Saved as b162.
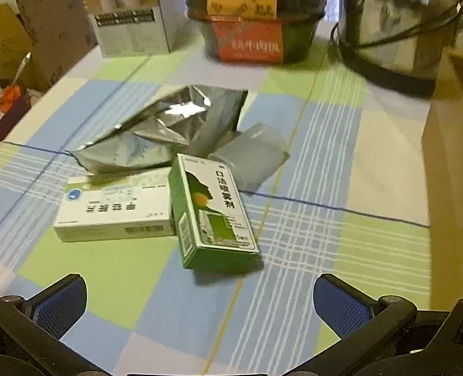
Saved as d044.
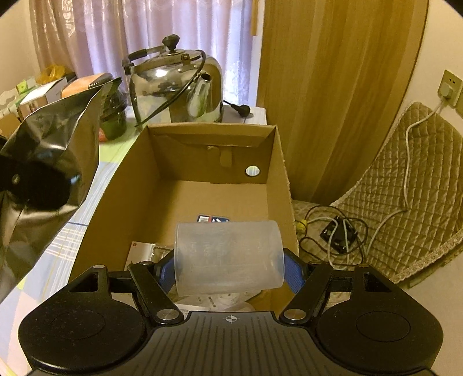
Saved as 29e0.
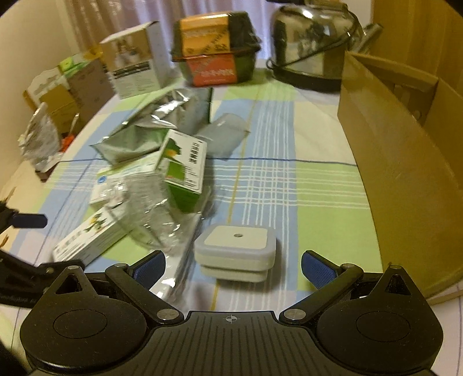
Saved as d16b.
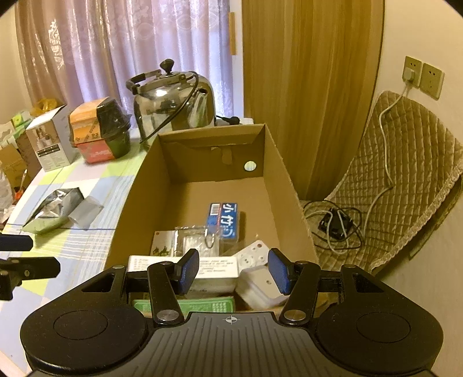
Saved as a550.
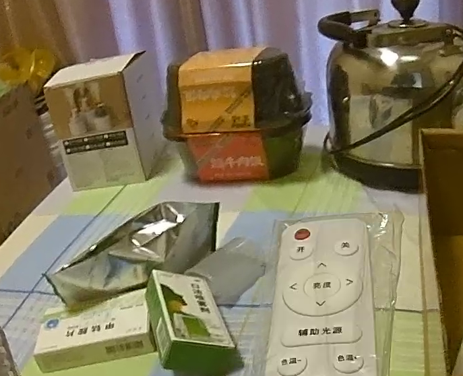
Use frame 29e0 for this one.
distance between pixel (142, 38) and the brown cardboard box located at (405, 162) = 544mm.
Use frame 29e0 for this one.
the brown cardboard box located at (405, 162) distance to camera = 139mm.
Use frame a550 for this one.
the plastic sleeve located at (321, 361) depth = 140mm.
